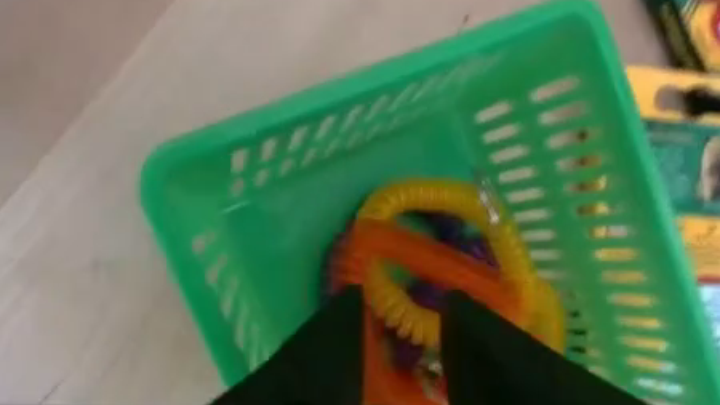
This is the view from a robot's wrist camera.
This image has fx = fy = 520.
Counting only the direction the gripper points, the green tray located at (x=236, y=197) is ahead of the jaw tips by 5.7 cm.
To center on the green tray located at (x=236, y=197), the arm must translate left.
